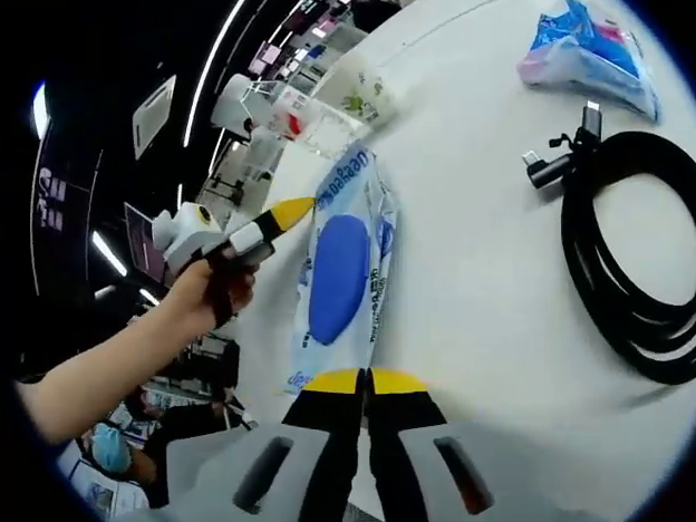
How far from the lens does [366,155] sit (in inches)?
7.53

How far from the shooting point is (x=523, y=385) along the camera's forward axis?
6.6cm

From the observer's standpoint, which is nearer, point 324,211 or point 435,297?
point 435,297

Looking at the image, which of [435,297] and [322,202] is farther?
[322,202]

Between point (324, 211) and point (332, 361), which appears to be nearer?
point (332, 361)

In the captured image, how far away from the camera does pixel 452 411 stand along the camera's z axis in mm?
87

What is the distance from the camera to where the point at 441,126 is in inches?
6.00

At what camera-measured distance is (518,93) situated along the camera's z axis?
0.097 meters

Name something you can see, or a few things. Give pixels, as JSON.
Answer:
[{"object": "coiled black cable", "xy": [636, 271]}]

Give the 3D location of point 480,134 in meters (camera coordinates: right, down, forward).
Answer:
(0.085, -0.084, 0.120)

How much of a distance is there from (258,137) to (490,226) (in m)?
2.859

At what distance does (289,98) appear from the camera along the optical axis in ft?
0.690

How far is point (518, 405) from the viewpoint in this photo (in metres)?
0.064

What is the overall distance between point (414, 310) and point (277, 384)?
0.202 metres

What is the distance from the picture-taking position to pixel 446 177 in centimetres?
13.5

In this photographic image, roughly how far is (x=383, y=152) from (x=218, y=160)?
17.754 ft

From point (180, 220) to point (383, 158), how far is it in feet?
0.747

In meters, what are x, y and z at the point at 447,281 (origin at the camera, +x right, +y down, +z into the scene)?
(0.052, 0.011, 0.115)
